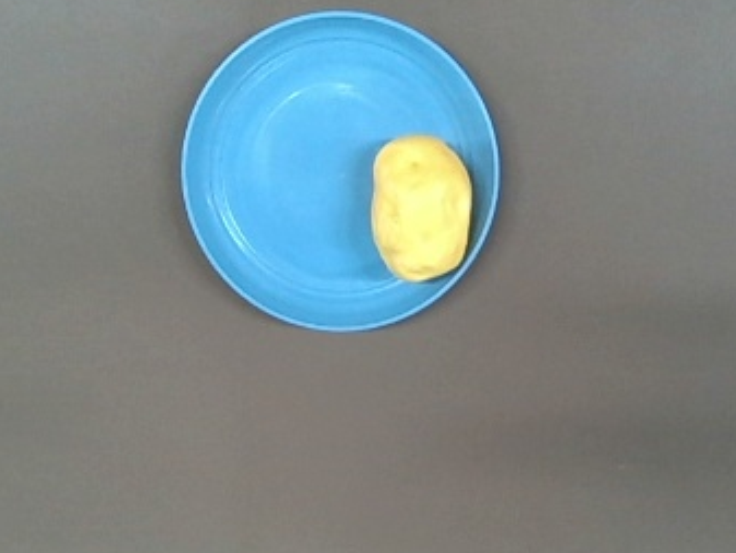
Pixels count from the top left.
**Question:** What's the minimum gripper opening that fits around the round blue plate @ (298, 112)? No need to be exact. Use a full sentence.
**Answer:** The physical width of the round blue plate @ (298, 112) comes out to 8 in.

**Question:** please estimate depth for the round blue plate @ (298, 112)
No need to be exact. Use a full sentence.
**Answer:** Seen from the camera, the round blue plate @ (298, 112) lies at a depth of 21 in.

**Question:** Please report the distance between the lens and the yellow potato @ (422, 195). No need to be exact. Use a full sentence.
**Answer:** The scene depth at the yellow potato @ (422, 195) is 20 in.

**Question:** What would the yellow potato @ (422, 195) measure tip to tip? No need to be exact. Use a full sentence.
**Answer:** Measured end to end, the yellow potato @ (422, 195) is approximately 3 in.

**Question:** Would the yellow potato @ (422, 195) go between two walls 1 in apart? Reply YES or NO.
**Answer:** NO

